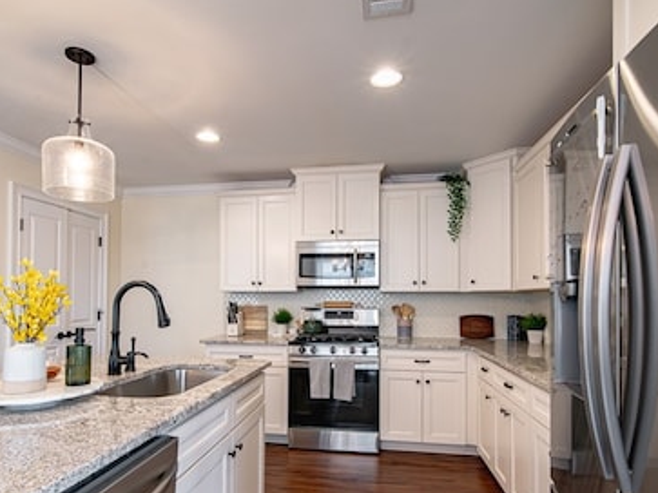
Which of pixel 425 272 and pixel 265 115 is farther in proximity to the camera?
pixel 425 272

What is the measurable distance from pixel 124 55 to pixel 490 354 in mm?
2896

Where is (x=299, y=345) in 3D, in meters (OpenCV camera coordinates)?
(-0.26, 0.88, 3.66)

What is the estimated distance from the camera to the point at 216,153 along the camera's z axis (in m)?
3.71

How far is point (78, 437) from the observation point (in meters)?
1.04

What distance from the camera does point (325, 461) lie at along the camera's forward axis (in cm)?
330

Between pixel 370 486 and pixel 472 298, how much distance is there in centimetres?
209

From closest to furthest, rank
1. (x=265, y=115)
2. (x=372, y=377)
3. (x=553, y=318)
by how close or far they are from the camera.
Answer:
(x=553, y=318)
(x=265, y=115)
(x=372, y=377)

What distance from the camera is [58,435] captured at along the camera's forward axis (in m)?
1.05

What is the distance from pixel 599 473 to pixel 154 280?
14.9 ft

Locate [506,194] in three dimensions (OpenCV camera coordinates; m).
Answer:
(1.44, -0.39, 3.66)

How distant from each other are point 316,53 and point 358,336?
8.27 ft

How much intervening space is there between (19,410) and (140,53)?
1.73 meters

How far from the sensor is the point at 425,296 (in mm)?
4268

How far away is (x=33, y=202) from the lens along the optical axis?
3.61 metres

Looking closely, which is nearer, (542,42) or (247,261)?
(542,42)

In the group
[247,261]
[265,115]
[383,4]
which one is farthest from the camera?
[247,261]

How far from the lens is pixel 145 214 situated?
4813mm

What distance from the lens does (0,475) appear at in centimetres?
81

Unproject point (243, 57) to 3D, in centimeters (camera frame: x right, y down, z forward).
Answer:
(-43, -92, 226)

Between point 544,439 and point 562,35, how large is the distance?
1.86 metres

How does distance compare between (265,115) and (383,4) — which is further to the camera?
(265,115)

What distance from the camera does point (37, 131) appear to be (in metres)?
3.25
